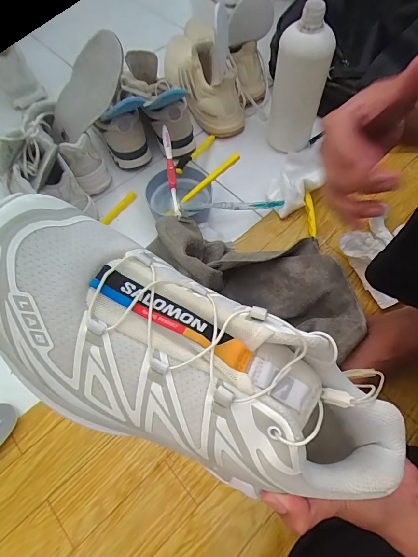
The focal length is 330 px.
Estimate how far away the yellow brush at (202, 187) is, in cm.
55.4
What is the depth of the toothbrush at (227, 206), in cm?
55.6
